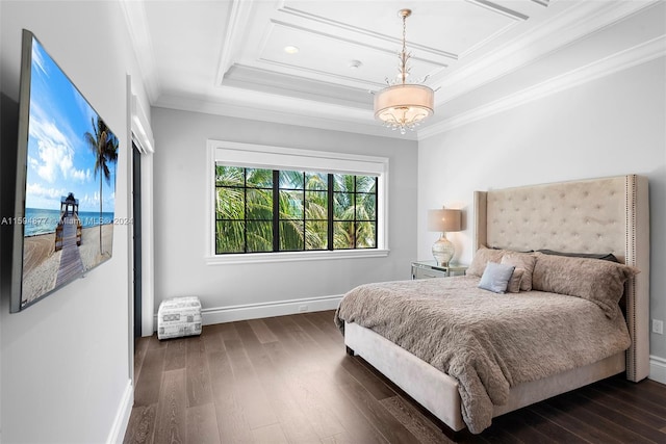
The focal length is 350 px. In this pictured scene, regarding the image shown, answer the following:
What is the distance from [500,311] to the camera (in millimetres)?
2363

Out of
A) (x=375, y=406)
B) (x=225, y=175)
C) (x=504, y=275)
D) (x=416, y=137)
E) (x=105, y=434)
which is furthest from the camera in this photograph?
(x=416, y=137)

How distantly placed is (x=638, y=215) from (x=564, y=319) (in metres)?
1.11

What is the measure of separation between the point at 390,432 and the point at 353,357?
1142mm

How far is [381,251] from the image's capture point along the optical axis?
5.15 metres

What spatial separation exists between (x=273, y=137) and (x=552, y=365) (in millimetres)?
3700

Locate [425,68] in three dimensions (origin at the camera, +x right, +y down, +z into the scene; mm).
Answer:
(920, -1538, 3486)

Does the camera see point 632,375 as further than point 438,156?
No

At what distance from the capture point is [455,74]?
3557mm

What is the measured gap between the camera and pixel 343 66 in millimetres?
3430

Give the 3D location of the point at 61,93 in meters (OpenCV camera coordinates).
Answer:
(-0.79, -0.38, 1.02)

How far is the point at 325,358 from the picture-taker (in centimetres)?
320

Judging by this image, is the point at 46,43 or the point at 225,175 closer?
the point at 46,43

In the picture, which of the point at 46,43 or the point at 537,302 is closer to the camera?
the point at 46,43

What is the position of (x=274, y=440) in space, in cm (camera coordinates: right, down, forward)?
(-34, 127, 202)

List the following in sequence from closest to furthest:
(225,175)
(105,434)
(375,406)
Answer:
(105,434), (375,406), (225,175)

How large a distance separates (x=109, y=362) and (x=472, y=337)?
201 cm

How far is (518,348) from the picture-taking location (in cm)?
215

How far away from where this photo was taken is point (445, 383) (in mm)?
2035

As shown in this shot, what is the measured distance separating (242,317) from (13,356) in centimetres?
354

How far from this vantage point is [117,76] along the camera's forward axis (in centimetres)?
206

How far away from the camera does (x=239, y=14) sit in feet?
7.86

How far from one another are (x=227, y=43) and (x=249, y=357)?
2681mm
